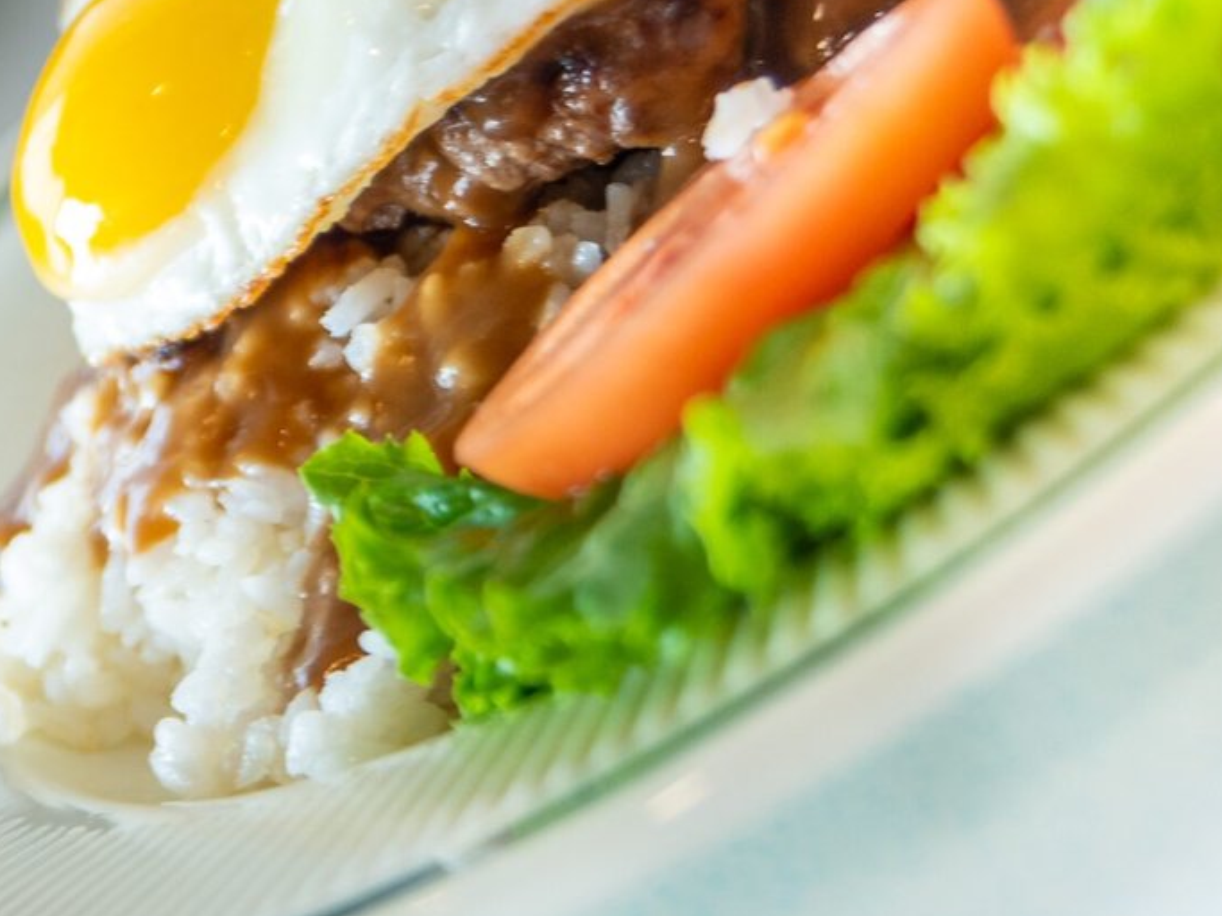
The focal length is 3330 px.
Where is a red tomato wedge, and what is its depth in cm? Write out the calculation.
Pixel: (752, 244)
Edge pixels: (489, 480), (1004, 9)
Apparent size = sqrt((1004 - 489)^2 + (480 - 9)^2) = 698 px
Real size: about 5.7 cm
Depth = focal length * real size / apparent size = 3330 * 5.7 / 698 = 27.2 cm
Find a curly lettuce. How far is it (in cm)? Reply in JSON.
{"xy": [1061, 181], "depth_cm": 24.3}
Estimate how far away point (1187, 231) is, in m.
0.245
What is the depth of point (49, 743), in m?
0.333
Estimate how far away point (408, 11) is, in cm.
31.0
